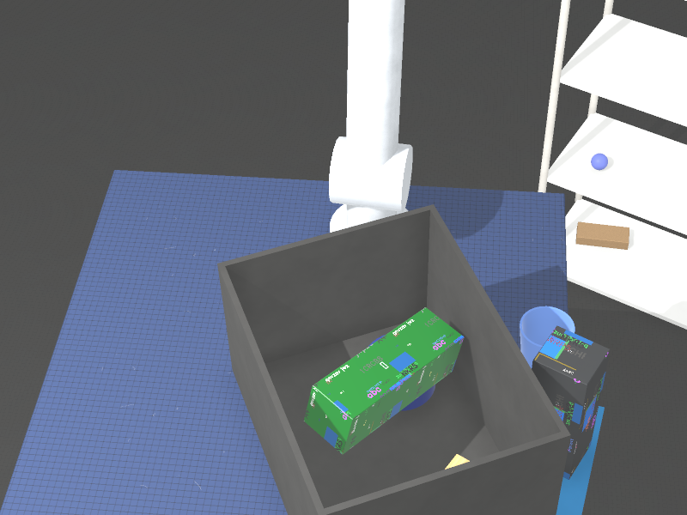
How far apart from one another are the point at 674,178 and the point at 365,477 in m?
1.569

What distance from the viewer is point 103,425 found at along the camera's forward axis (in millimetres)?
1706

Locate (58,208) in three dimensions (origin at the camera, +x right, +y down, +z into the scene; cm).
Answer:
(-76.3, -13.2, 335.4)

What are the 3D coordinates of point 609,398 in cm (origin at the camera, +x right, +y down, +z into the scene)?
(61.1, 32.5, 287.8)

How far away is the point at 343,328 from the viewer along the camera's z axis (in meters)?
1.774

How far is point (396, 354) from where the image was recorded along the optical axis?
160.2cm

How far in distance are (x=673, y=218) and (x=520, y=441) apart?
1420 millimetres

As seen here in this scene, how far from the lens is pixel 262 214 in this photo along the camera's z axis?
6.496 ft

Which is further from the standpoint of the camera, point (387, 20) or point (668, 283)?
point (668, 283)

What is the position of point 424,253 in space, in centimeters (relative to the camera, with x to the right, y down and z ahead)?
(11.2, -0.5, 172.2)

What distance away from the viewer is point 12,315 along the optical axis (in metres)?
3.096

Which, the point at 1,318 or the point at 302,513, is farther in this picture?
the point at 1,318

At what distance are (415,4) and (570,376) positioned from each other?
263.5 centimetres

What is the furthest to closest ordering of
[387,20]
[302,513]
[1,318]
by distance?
[1,318]
[387,20]
[302,513]

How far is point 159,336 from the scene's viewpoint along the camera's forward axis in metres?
1.812

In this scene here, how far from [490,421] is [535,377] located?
0.681 feet

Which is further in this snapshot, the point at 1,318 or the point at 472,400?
the point at 1,318

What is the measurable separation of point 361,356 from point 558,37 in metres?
1.287

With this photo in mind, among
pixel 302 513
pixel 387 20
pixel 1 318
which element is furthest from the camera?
pixel 1 318

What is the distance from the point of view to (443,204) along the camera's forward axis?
6.513ft

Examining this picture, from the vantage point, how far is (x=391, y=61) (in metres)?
1.692

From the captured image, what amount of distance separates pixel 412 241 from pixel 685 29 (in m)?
2.432

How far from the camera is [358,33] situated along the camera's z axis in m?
1.669
